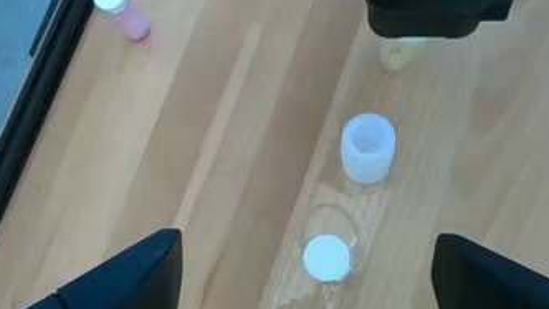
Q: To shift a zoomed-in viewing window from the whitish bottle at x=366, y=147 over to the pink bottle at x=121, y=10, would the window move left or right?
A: left
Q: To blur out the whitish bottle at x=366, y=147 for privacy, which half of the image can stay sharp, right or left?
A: left
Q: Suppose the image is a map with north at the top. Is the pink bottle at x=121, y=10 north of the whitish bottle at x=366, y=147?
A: yes
